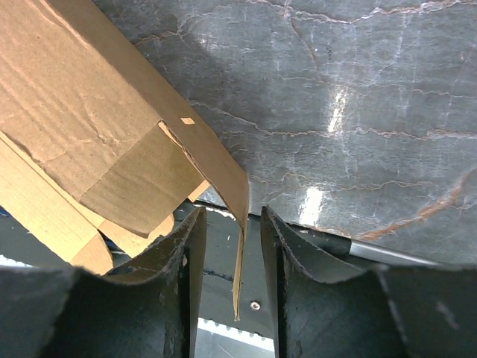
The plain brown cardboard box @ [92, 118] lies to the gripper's left.
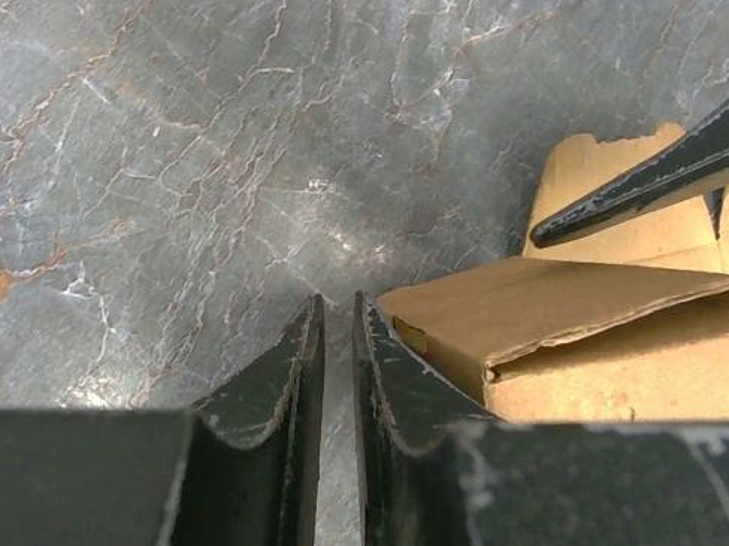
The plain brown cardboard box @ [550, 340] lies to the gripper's right.
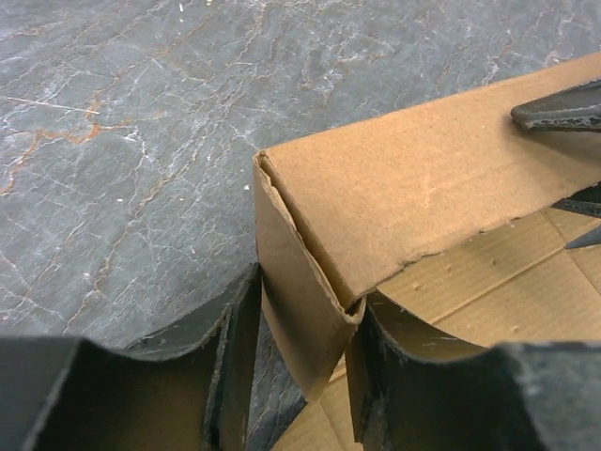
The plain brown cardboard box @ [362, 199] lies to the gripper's right.
